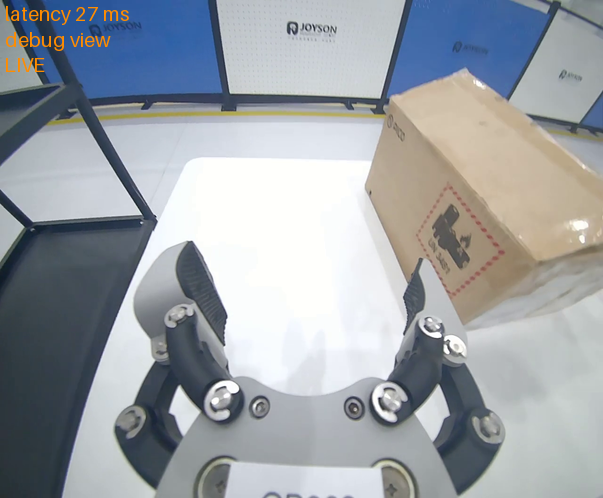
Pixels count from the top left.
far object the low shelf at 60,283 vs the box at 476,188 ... The low shelf.
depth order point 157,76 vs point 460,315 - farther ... Point 157,76.
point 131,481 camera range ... 0.173 m.
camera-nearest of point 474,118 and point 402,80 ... Point 474,118.
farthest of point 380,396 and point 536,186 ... Point 536,186.
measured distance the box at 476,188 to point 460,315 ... 0.129 m.
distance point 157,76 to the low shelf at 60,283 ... 2.030 m.
